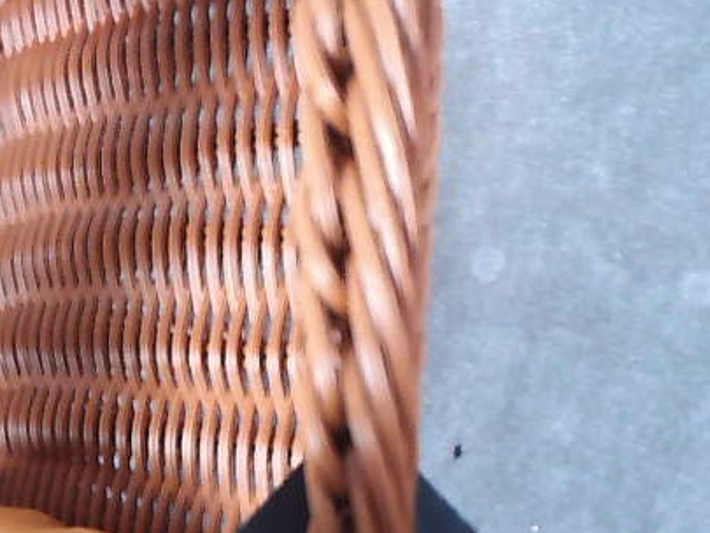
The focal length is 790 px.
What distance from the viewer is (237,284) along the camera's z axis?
185 millimetres

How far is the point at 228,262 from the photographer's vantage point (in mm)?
186

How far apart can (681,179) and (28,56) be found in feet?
0.63

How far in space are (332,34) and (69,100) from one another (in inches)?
5.96

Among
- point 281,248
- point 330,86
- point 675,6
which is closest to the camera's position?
point 330,86

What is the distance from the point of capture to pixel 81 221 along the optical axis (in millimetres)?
217

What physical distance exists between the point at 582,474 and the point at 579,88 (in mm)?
116

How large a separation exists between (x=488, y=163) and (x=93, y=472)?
0.486 ft

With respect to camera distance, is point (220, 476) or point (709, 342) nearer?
point (220, 476)

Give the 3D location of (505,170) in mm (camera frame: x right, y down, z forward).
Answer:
(47, -30, 250)

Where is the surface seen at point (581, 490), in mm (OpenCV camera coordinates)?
(64, 63, 220)

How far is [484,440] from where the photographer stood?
0.23 metres

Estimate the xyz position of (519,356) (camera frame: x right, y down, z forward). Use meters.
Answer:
(0.049, 0.027, 0.235)

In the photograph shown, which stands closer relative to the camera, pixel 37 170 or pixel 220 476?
pixel 220 476

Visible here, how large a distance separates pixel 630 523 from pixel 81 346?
156 millimetres

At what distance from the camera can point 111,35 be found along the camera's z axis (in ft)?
0.72

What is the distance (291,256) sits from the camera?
0.18 metres

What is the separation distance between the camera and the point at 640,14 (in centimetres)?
24.2

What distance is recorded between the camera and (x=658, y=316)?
221 millimetres

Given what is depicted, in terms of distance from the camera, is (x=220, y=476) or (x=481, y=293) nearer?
(x=220, y=476)

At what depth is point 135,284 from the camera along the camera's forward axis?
0.20 metres

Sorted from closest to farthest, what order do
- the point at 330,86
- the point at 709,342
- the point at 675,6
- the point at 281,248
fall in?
the point at 330,86
the point at 281,248
the point at 709,342
the point at 675,6

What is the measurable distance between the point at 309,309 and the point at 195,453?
0.10 m
